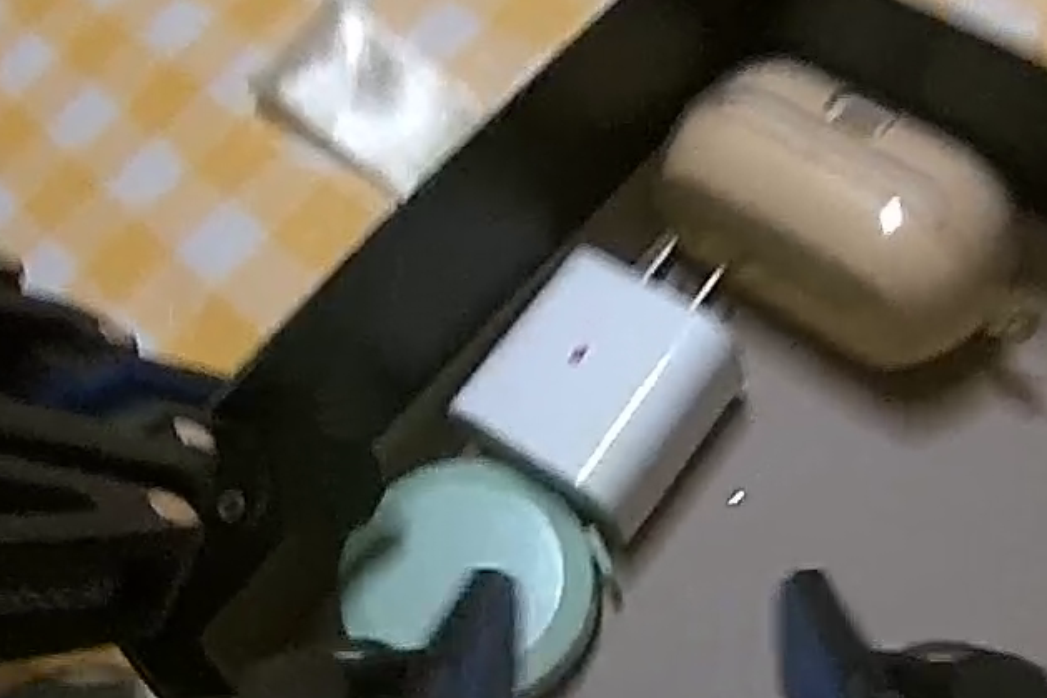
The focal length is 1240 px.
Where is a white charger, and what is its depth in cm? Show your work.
Location: (608, 385)
Endpoints: (538, 475), (676, 293)
Size in pixels = sqrt((676 - 538)^2 + (475 - 293)^2) = 228 px
Actual size: about 4.4 cm
Distance from the camera = focal length * actual size / size in pixels = 1240 * 4.4 / 228 = 23.9 cm
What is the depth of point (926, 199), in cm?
22.6
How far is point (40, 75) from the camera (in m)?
0.35
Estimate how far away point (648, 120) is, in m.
0.25
